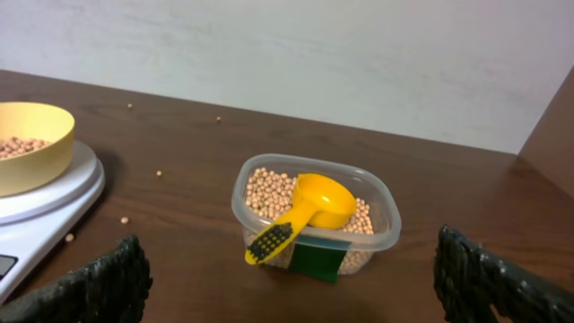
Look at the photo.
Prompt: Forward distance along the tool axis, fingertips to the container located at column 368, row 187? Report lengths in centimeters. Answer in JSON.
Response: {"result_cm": 21.3}

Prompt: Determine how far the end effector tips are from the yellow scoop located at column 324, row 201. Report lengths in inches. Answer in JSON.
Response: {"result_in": 7.8}

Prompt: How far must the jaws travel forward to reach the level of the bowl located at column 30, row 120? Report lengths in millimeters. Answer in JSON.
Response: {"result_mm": 226}

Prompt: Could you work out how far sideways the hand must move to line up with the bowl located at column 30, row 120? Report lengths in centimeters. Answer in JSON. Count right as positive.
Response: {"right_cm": -27.4}

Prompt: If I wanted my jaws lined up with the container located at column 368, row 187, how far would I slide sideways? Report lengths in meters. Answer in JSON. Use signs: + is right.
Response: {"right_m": 0.093}

